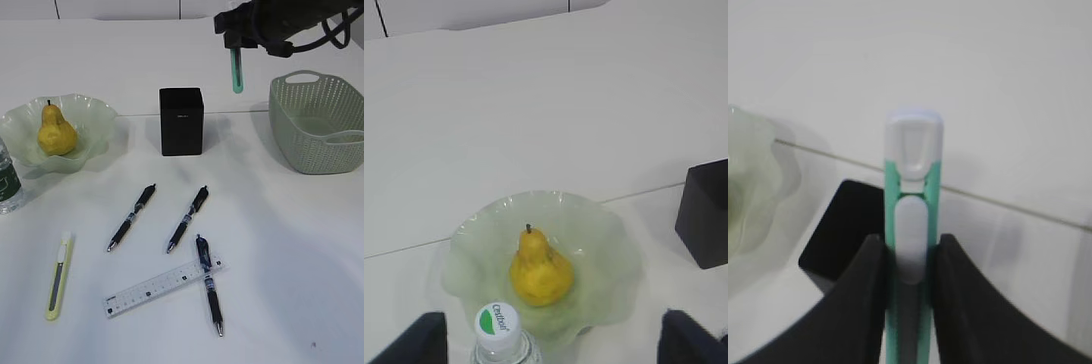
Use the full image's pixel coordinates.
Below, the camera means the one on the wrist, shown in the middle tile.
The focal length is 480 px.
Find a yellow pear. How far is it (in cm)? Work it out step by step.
Location: (540, 271)
Edge pixels: (517, 250), (561, 298)
Span in pixels = sqrt((561 - 517)**2 + (298 - 250)**2) = 65 px
Real span ~ 7.2 cm
Depth = focal length * real span / span in pixels = 480 * 7.2 / 65 = 53.2 cm
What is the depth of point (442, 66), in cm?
93.3
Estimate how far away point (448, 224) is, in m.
0.65
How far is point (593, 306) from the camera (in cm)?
54.5
